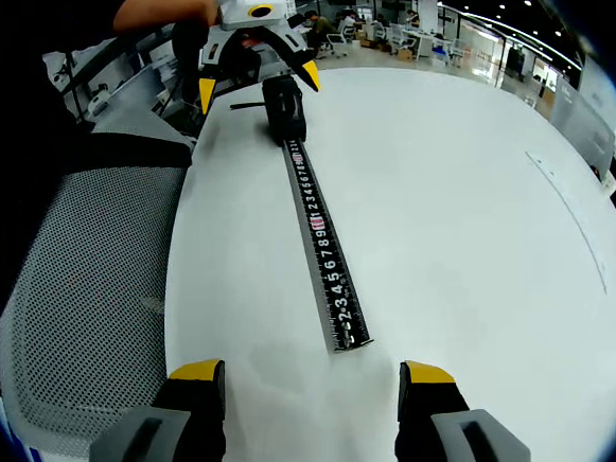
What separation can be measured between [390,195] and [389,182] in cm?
1.8

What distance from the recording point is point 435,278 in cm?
15.7

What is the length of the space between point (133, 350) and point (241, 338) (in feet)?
0.392

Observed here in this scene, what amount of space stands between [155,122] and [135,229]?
20.1 centimetres

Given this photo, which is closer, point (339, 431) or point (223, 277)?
point (339, 431)

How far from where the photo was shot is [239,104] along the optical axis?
1.330ft

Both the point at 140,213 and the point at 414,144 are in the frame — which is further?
the point at 414,144

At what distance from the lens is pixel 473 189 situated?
204mm

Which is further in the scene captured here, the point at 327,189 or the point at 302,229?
the point at 327,189

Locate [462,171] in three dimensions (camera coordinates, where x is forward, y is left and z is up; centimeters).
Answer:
(22.2, -18.8, 7.9)

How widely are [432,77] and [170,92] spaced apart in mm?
1159

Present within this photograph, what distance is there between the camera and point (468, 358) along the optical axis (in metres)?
0.116

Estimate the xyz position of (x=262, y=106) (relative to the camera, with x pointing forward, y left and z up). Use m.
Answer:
(0.376, 0.087, 0.239)

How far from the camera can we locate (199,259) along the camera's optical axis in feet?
0.647

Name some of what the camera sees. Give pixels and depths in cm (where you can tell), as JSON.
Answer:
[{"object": "blade", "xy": [320, 238], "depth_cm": 18.2}, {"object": "grey mesh chair", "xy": [88, 290]}]

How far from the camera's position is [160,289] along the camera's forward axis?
0.207 meters

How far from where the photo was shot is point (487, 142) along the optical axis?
258 mm

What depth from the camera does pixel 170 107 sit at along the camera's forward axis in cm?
90.1
